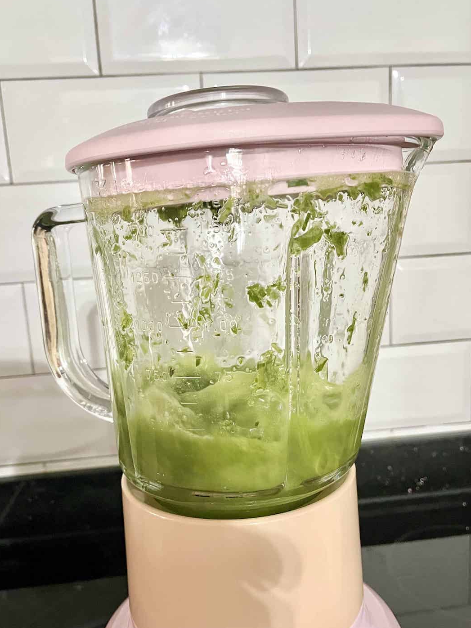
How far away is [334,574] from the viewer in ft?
1.27

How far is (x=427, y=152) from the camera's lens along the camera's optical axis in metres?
0.39

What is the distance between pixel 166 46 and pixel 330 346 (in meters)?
0.41

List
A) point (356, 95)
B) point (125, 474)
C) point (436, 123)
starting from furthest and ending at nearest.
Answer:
1. point (356, 95)
2. point (125, 474)
3. point (436, 123)

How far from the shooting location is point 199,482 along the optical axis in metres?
0.38

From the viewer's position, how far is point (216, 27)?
622mm

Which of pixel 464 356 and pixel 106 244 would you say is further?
pixel 464 356

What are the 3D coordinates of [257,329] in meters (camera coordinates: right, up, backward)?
(0.01, -0.01, -0.37)

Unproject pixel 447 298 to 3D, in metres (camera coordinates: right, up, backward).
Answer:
(0.26, 0.02, -0.71)

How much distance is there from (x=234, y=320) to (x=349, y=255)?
0.09m

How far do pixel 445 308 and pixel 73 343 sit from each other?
46cm

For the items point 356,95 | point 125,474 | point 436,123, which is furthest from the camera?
point 356,95

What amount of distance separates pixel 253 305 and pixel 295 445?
0.10 metres

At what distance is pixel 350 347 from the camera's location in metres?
0.41

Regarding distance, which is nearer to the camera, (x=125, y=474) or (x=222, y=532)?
(x=222, y=532)

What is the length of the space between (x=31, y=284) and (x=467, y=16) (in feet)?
1.90

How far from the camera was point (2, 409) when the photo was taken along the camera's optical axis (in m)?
0.66

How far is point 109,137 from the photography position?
1.07 ft

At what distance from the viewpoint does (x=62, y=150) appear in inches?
24.4

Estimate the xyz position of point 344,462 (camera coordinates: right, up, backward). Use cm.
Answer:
(8, -11, -42)

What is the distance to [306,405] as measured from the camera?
39 centimetres

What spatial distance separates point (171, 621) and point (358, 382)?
0.69 ft

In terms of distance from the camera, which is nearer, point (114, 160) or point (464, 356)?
point (114, 160)
